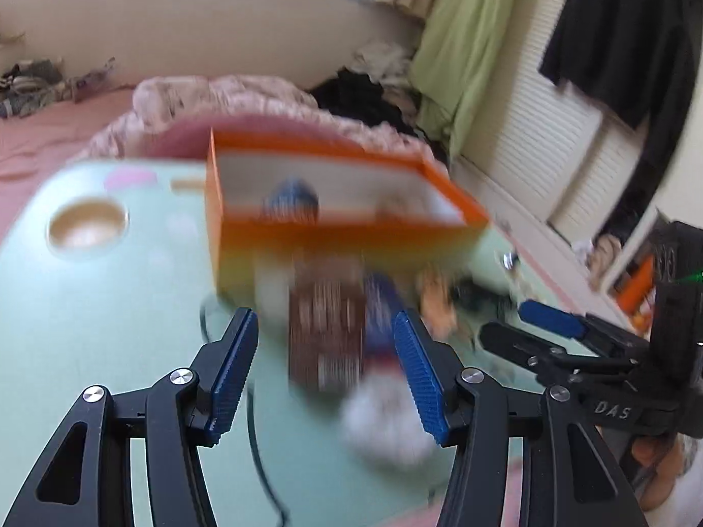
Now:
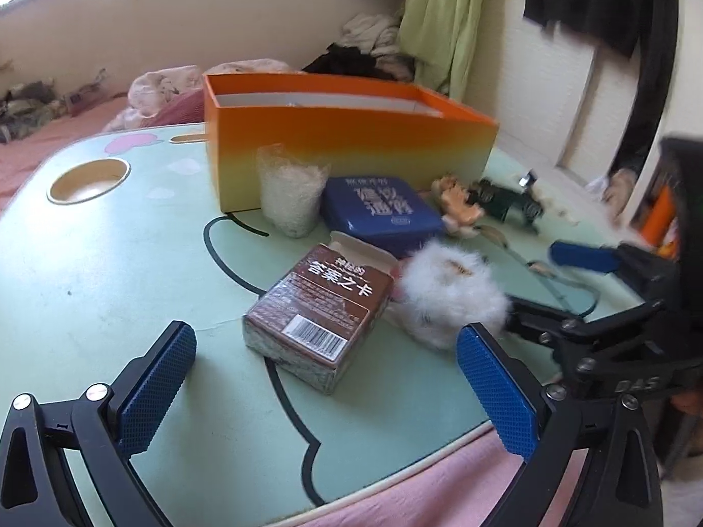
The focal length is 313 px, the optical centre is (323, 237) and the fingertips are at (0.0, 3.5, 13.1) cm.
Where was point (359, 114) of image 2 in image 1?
[359, 226]
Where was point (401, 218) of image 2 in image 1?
[379, 329]
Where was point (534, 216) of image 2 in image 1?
[506, 311]
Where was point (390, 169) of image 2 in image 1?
[379, 265]
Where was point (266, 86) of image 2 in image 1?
[269, 153]
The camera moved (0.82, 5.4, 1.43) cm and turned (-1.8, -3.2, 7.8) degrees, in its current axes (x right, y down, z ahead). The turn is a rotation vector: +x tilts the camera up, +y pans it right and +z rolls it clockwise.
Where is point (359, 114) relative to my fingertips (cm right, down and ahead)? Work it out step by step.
Same point in image 1: (359, 226)
Lens distortion: too large to triangulate
Depth ≈ 17.2 cm
Right of the camera ≈ 2.1 cm
Down from the camera ≈ -7.2 cm
Offset = (right, down, depth) − fingertips = (2.1, -7.2, 17.2) − (0.0, 3.5, 13.1) = (2.1, -10.7, 4.1) cm
Would closing now pinch that exact spot? no
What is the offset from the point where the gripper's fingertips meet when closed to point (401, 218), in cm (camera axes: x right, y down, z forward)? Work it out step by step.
Same point in image 1: (379, 329)
Lens distortion: small
Without the rotation = (379, 329) rotated by (1.8, 3.2, -7.8) degrees = (408, 310)
Shift in y = 310 − 218 = 92 px
Pixels from centre = 310 − 237 = 73 px
Depth = (focal length × move down − pixels from centre × move ahead) / shift = (313 × 5.4 − 73 × 1.43) / 92 = (1690.2 − 104.39) / 92 = 1585.81 / 92 = 17.2 cm
Right of the camera = (x − centre x) × depth / focal length = (401 − 323) × 17.2 / 313 = 4.3 cm
Down from the camera = (y − centre y) × depth / focal length = (218 − 237) × 17.2 / 313 = -1.0 cm
Offset = (right, down, depth) − fingertips = (4.3, -1.0, 17.2) − (0.0, 3.5, 13.1) = (4.3, -4.5, 4.1) cm
Would closing now pinch that exact spot? no
